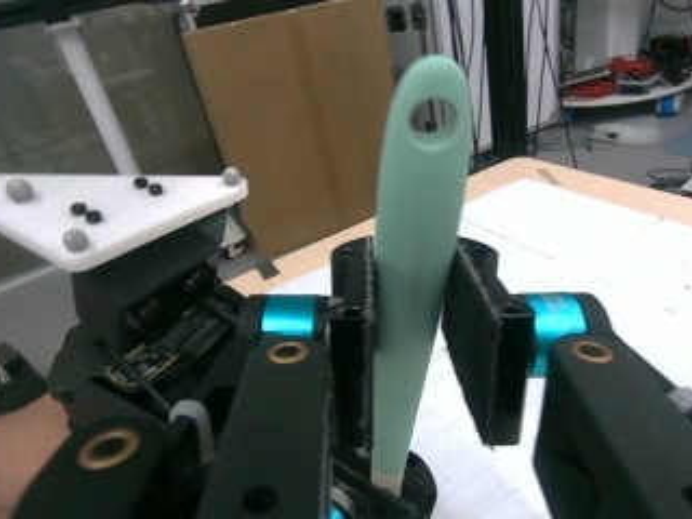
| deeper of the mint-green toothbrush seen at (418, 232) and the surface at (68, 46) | surface at (68, 46) |
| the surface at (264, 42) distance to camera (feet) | 5.6 |
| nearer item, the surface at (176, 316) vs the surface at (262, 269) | surface at (176, 316) |
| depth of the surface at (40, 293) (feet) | 7.2 |
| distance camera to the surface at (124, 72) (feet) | 7.0 |
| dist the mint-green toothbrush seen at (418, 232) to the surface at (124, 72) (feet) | 8.0 |
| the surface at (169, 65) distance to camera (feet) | 7.3 |
